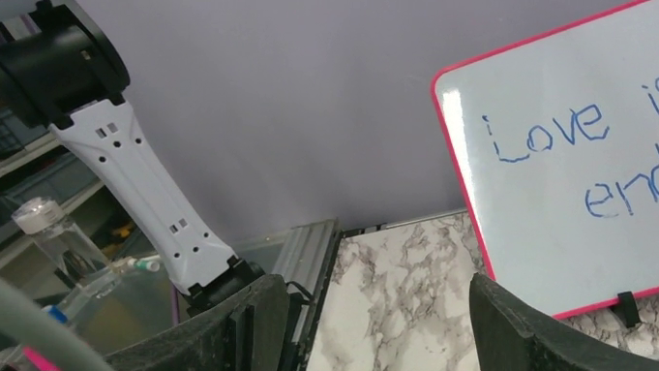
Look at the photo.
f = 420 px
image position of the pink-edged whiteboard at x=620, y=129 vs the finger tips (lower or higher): higher
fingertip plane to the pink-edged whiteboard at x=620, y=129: 280 mm
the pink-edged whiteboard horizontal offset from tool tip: 247 mm to the right
